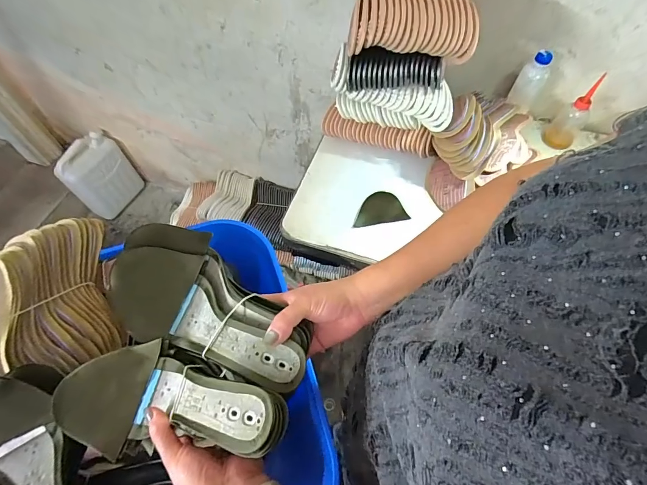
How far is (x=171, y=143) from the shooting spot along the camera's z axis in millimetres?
1534

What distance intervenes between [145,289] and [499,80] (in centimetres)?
86.7

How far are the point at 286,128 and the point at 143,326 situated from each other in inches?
37.36

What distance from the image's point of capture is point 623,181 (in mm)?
191

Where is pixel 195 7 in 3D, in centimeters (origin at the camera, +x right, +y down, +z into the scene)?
(-35.0, -64.1, 95.9)

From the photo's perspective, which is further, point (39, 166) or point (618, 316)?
point (39, 166)

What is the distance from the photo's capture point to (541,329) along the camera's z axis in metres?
0.174

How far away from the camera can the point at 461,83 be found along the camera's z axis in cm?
82.8

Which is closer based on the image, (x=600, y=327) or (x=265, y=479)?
(x=600, y=327)

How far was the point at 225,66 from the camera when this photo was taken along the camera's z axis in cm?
107.3

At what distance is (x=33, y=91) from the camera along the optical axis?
4.807 ft

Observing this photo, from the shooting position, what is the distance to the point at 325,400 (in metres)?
1.276

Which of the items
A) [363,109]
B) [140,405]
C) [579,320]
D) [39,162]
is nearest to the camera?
[579,320]

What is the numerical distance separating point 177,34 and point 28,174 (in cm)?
119.4

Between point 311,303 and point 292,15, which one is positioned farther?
point 292,15

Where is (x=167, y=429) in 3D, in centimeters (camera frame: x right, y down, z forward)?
(-15.3, 18.3, 34.5)

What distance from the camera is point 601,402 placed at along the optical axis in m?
0.135

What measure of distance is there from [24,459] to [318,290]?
401mm

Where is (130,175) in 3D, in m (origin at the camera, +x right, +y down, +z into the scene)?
(-0.929, -0.320, 1.689)

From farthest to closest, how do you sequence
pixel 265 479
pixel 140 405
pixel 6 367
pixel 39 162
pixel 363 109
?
1. pixel 39 162
2. pixel 363 109
3. pixel 6 367
4. pixel 140 405
5. pixel 265 479

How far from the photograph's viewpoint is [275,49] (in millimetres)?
970

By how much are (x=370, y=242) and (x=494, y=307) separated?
520 millimetres

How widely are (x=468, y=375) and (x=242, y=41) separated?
1075 mm
